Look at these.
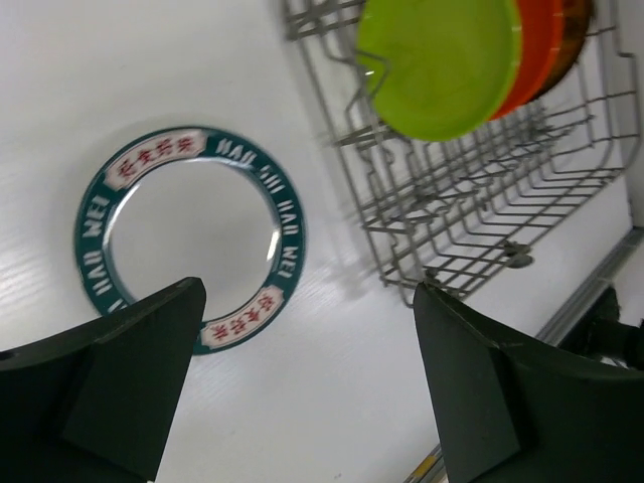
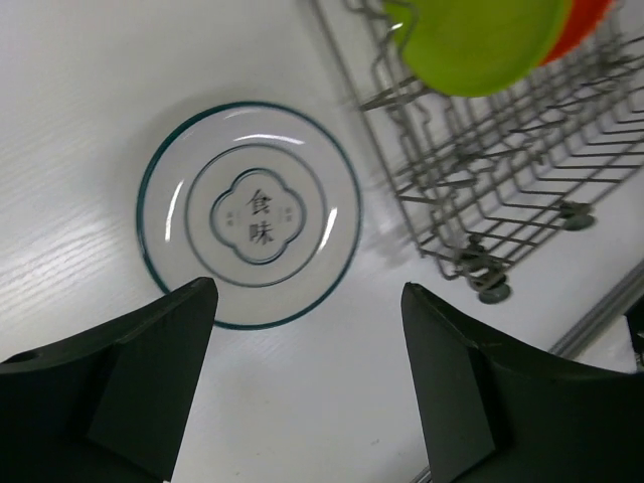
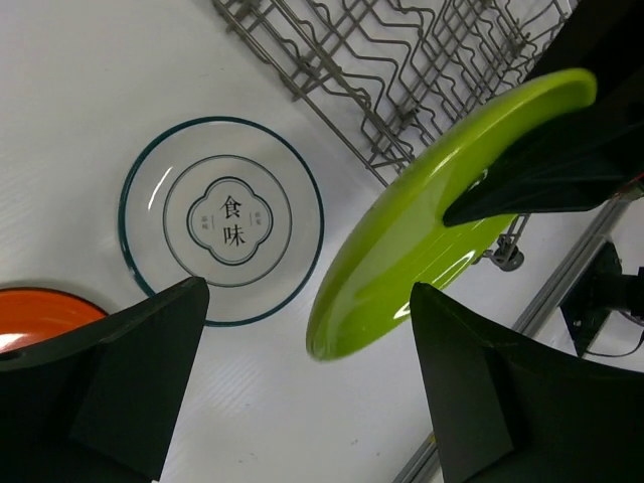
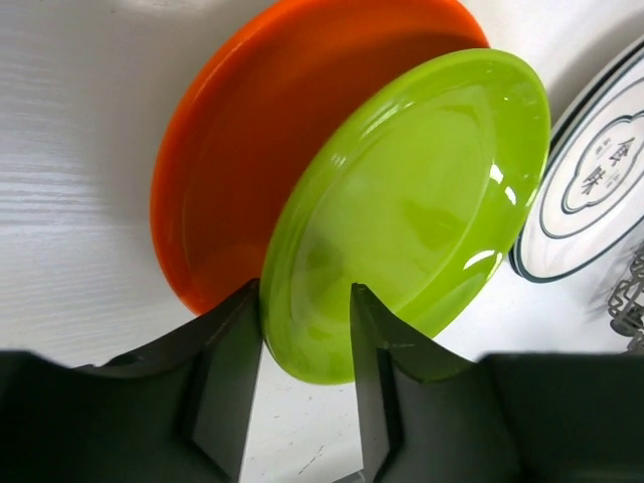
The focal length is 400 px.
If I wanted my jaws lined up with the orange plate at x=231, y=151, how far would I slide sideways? left: 2.5 centimeters
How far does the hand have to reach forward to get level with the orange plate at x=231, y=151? ~2.7 centimeters
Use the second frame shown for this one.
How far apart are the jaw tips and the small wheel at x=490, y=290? ~24.6 centimeters
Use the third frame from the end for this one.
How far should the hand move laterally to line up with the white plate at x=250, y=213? left: 5.4 centimeters
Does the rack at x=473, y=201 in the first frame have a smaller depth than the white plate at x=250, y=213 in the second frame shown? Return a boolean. false
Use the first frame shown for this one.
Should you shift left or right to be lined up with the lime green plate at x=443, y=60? right
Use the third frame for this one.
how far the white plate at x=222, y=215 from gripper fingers ~22.2 centimeters
